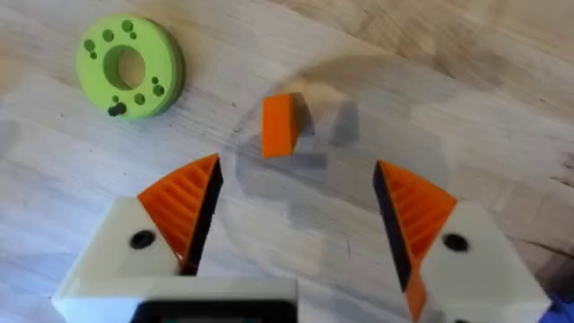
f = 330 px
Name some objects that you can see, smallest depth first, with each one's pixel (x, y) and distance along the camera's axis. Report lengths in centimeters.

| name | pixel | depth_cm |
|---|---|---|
| orange block | [279, 130] | 22.6 |
| green plastic ring | [99, 52] | 27.8 |

